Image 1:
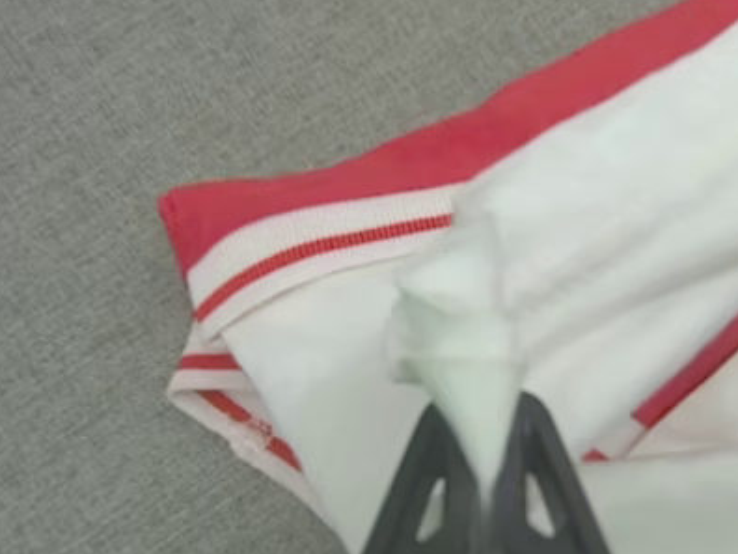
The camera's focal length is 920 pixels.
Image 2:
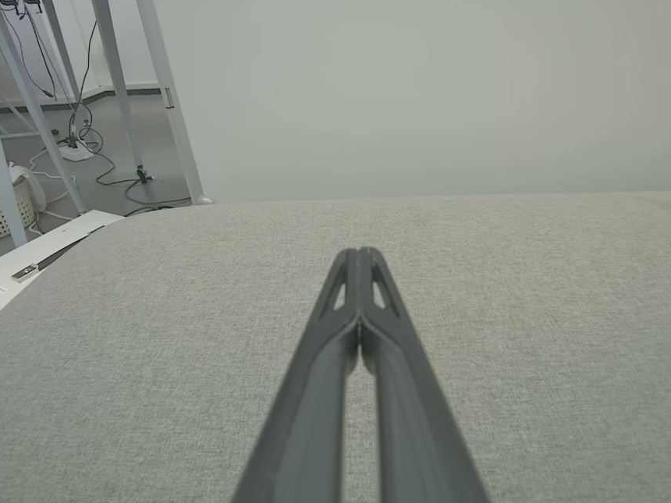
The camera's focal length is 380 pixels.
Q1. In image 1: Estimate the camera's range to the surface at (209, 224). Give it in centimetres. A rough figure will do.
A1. 20 centimeters.

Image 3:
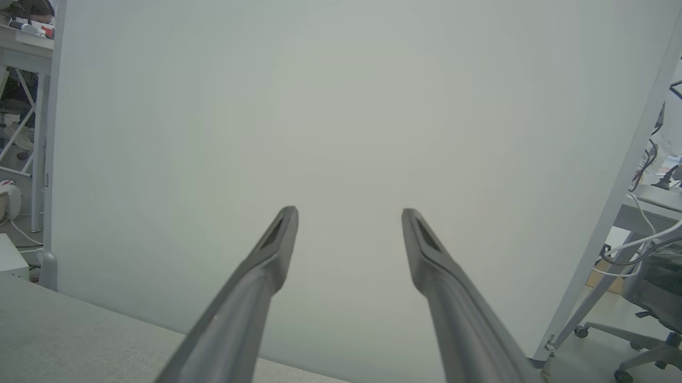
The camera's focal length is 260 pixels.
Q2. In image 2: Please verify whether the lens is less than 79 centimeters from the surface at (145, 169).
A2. No.

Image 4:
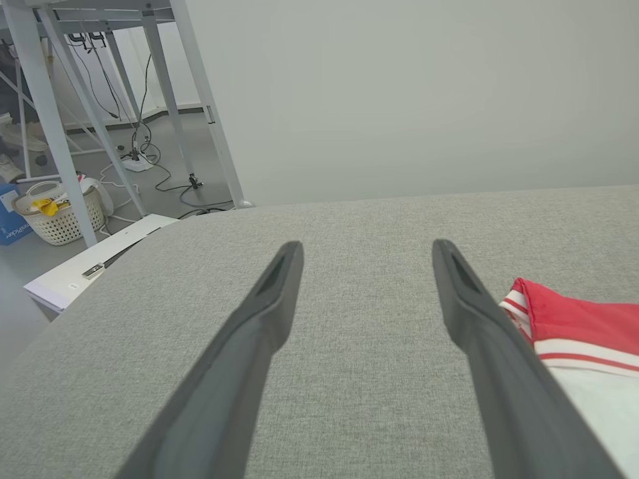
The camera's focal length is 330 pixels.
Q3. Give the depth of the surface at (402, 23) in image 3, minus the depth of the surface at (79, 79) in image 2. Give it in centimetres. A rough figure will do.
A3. -208 centimeters.

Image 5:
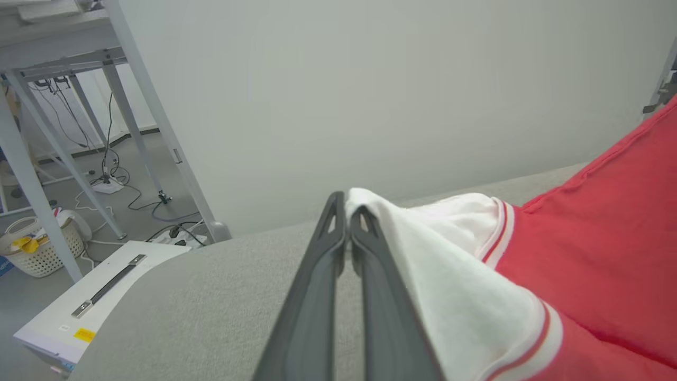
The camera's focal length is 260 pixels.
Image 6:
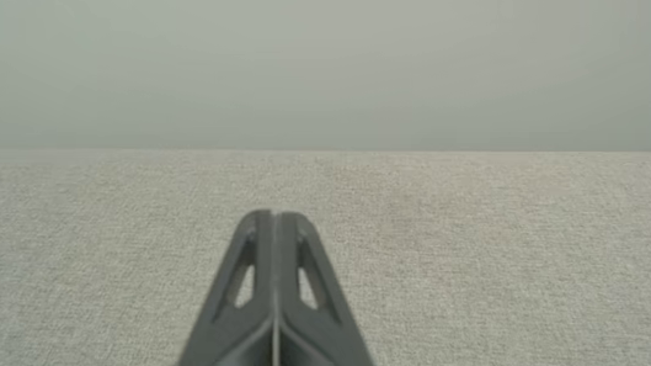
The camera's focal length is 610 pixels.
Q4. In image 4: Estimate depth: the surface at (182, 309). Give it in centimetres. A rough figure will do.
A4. 30 centimeters.

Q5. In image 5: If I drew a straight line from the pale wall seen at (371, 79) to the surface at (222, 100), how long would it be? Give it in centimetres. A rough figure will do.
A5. 26 centimeters.

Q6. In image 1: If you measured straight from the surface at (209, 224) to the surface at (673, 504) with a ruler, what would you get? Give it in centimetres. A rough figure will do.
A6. 11 centimeters.

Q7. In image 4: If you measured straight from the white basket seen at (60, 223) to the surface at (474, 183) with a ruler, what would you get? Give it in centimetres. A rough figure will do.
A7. 133 centimeters.

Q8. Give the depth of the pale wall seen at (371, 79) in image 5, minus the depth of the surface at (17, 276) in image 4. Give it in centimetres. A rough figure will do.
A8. -67 centimeters.

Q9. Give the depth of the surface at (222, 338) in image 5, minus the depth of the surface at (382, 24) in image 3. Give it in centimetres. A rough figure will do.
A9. -12 centimeters.

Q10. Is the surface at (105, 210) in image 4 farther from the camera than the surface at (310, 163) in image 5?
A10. Yes.

